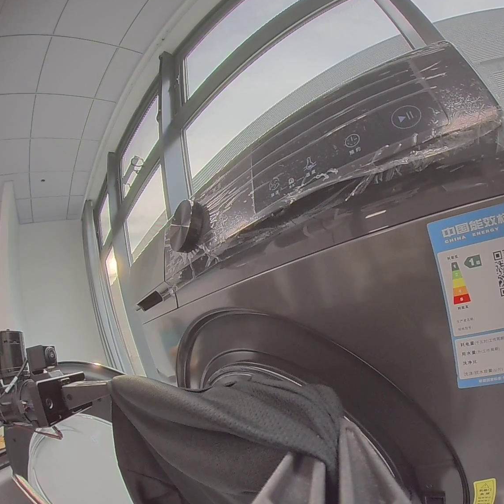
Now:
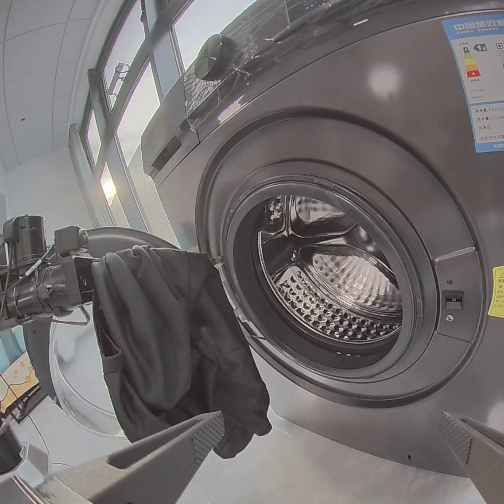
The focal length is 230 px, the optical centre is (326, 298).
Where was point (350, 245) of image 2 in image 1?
hidden
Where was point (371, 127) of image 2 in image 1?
[342, 348]
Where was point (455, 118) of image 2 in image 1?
[435, 349]
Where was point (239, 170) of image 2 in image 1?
[215, 346]
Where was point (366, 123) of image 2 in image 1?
[336, 343]
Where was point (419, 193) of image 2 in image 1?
[394, 415]
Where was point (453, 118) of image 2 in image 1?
[432, 349]
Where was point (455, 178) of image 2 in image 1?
[433, 408]
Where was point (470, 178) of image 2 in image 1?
[450, 409]
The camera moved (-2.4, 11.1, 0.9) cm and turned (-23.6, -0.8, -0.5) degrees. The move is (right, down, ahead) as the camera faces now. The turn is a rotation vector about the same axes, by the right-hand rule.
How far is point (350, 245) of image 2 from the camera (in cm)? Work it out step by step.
Same point in image 1: hidden, so can't triangulate
Estimated depth ≈ 57.7 cm
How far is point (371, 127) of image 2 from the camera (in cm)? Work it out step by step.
Same point in image 1: (342, 348)
Lens distortion: too large to triangulate
Estimated depth ≈ 16.6 cm
